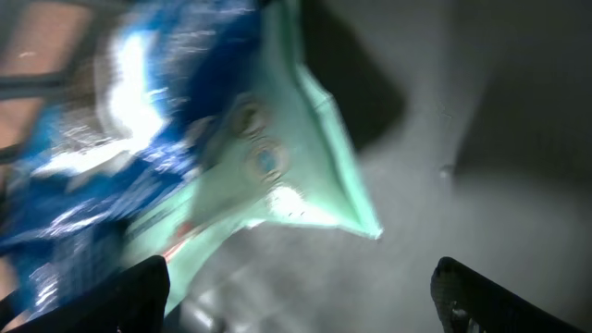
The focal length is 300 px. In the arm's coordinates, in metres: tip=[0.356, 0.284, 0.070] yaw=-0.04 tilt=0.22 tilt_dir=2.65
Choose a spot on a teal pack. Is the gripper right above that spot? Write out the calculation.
Teal pack: pixel (282, 179)
Spot straight below the gripper: (315, 205)
Offset right in the image ≈ -0.006 m
Offset up in the image ≈ 0.028 m
Image right, in the arm's axes = (cos(yaw), sin(yaw)) = (cos(-0.04), sin(-0.04)) = (0.999, -0.040)
Image up, in the arm's axes = (-sin(yaw), cos(yaw)) = (0.040, 0.999)
Move = offset right × image right + offset up × image up = -0.006 × (0.999, -0.040) + 0.028 × (0.040, 0.999) = (-0.005, 0.028) m
Target = tip + move = (0.356, 0.284) + (-0.005, 0.028) = (0.351, 0.312) m
Distance to move = √((-0.005)² + 0.028²) = 0.028 m
Lined up (within 0.02 m)? 0.028 ≥ 0.02, so no
